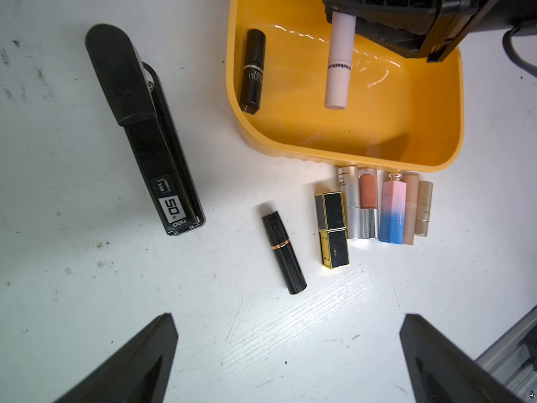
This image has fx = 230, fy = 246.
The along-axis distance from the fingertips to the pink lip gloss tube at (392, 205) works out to 17.0 cm.
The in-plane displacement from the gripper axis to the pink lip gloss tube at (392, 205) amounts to 11.4 cm right and 3.8 cm down.
